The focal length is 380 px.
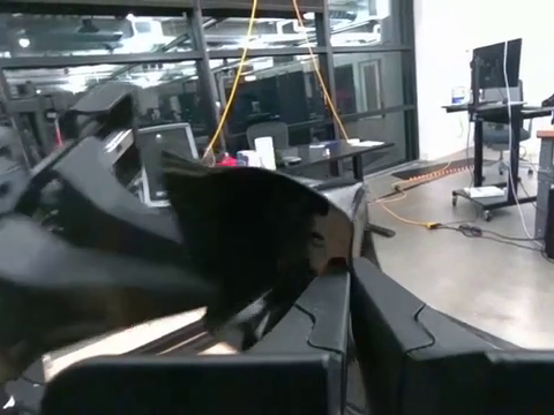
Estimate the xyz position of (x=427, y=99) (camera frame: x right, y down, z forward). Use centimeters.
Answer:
(208.1, -148.8, 496.4)

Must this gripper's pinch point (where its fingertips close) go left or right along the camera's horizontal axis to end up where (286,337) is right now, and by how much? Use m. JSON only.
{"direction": "left", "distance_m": 0.021}

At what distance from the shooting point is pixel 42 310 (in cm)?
13.0

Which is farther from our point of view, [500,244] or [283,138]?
[283,138]

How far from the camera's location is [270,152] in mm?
2513

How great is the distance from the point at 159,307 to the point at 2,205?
64 mm

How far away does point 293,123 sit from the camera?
14.079 feet

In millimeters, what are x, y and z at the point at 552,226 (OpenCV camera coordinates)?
(1865, 130, 2338)

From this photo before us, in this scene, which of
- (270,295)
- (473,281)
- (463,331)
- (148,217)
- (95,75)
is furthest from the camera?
(95,75)

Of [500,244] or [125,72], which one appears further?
[125,72]

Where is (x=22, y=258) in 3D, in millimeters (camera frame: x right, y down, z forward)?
(-79, 16, 125)

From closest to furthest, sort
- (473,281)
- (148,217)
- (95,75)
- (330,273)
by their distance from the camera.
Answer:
(330,273)
(148,217)
(473,281)
(95,75)

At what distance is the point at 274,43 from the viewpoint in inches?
158.82

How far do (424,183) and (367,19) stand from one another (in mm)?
2154

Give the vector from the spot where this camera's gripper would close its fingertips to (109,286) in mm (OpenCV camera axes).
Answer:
(-79, 8, 27)

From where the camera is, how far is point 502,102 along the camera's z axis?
114.60 inches

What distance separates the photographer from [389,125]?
4956 mm

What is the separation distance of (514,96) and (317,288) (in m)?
3.505

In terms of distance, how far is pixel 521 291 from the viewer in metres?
2.090

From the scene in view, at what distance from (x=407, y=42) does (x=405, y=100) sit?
76.4 cm

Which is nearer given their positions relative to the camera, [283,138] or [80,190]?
[80,190]

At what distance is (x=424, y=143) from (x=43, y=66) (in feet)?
14.539

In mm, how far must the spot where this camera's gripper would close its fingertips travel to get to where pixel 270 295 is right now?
37

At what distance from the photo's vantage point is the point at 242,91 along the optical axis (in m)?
3.968

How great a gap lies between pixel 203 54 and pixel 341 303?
13.097 ft

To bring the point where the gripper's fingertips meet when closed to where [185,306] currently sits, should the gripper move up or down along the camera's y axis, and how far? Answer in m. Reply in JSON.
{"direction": "down", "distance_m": 0.018}

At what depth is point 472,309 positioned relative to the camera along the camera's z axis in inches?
79.10
